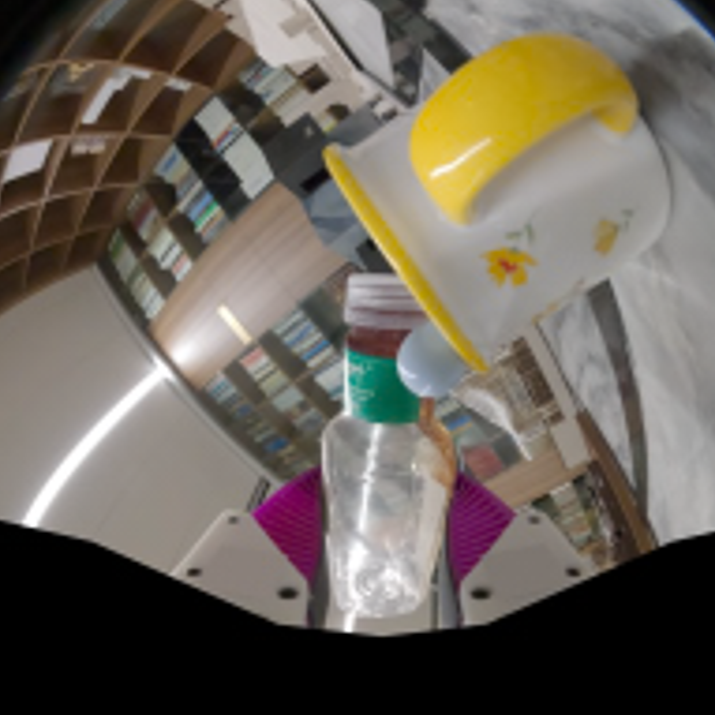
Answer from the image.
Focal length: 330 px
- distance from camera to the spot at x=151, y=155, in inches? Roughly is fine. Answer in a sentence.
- Relative to the camera, the spot at x=151, y=155 sits at a depth of 71 in.
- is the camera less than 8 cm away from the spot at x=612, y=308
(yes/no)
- No.
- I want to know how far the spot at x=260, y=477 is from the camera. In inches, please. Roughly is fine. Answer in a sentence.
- In camera coordinates, the spot at x=260, y=477 has a depth of 122 in.
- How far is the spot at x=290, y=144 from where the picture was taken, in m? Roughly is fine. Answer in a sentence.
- Along the camera's viewing axis, the spot at x=290, y=144 is 0.39 m out.
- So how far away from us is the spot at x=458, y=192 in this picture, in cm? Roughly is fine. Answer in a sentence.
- Relative to the camera, the spot at x=458, y=192 sits at a depth of 6 cm.
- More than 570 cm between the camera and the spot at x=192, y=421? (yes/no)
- No.
